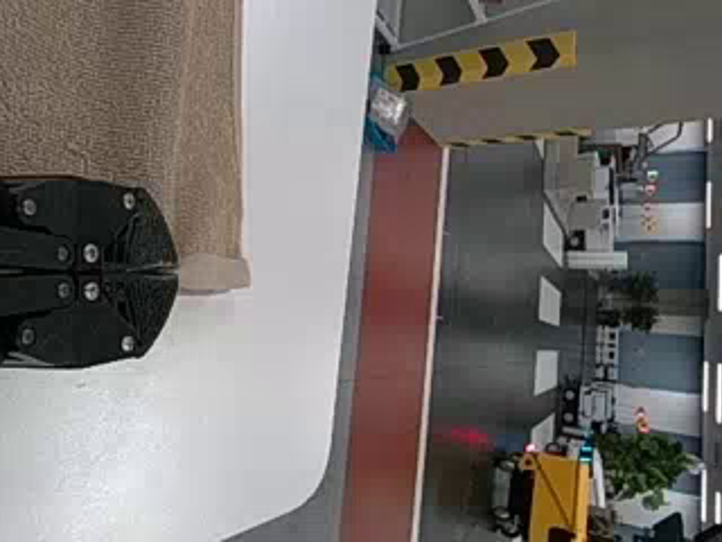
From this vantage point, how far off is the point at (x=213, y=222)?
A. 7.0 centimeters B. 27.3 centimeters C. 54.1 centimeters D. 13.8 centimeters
B.

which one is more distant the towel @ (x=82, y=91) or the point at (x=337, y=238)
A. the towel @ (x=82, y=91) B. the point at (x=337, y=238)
B.

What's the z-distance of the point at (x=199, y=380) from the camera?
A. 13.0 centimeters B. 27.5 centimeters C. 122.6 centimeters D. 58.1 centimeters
B.

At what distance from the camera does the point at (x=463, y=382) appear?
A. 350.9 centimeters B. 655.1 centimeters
A.

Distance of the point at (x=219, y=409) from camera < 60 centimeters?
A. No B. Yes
B.

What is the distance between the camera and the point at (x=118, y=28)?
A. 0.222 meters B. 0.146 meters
A.

